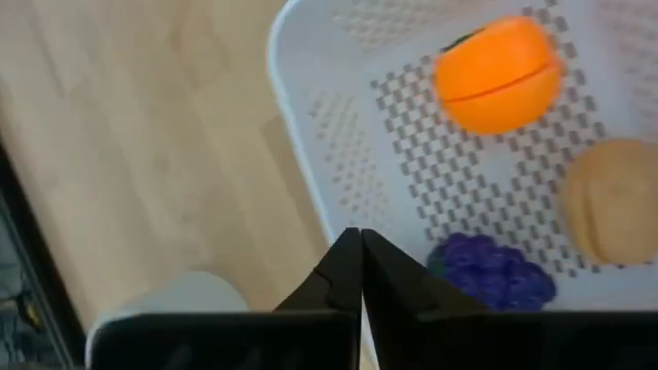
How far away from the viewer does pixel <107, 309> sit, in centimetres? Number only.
32.7
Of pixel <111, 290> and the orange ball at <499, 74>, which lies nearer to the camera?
orange ball at <499, 74>
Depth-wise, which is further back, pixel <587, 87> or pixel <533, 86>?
pixel <587, 87>
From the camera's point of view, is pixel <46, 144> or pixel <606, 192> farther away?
pixel <46, 144>
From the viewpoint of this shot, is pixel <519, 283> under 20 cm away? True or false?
True
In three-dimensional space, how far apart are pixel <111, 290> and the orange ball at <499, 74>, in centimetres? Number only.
36.7
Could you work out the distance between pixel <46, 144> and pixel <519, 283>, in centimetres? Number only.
40.7
